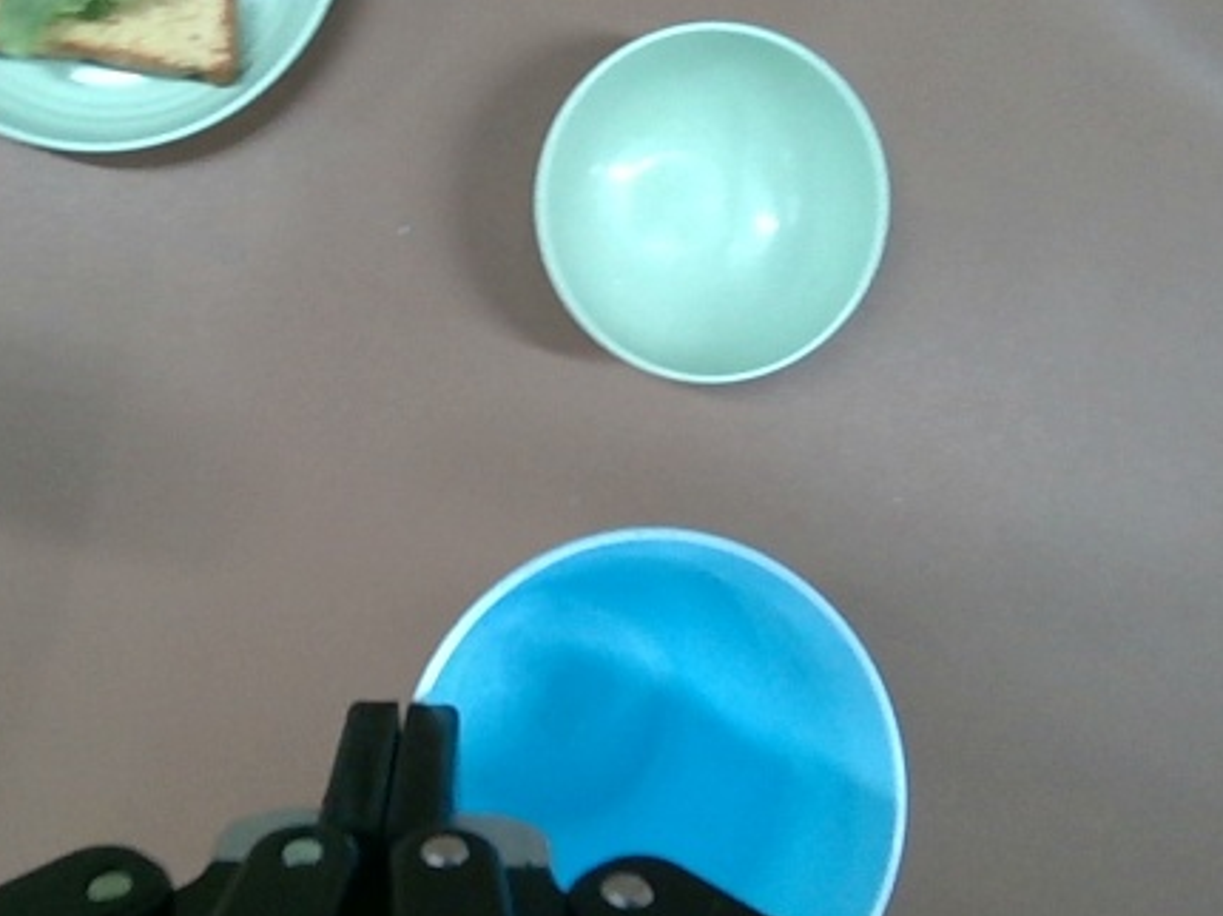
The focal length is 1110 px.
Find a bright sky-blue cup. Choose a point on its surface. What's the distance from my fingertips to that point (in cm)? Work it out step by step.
Where the fingertips would meet: at (400, 807), depth ≈ 16.4 cm
Bright sky-blue cup: at (666, 698), depth ≈ 21.3 cm
Ahead = object depth − fingertip depth = 21.3 − 16.4 = 4.9 cm
Right of the fingertips ≈ 4.8 cm
Down from the fingertips ≈ -0.3 cm
Distance = √(ahead² + right² + down²) = √(4.9² + 4.8² + (-0.3)²) = 6.9 cm
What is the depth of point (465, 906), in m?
0.11
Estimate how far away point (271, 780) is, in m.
0.48
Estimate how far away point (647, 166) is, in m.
0.46
